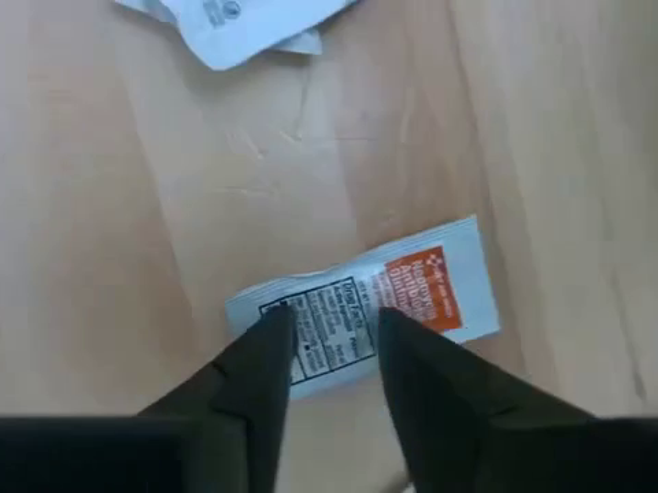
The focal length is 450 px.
> Need depth of the small white packet at (422, 274) from the camera. I need it in m. Reply in plain English.
The camera is 0.097 metres from the small white packet at (422, 274).
> Sideways move to line up with the small white packet at (422, 274), please. I need it in m. Reply in plain English.
Should be 0.018 metres to the right.
> vertical offset, wrist-cam image, gripper line to the small white packet at (422, 274)
I need it in m. Reply in plain English.
0.015 metres up in the wrist view.
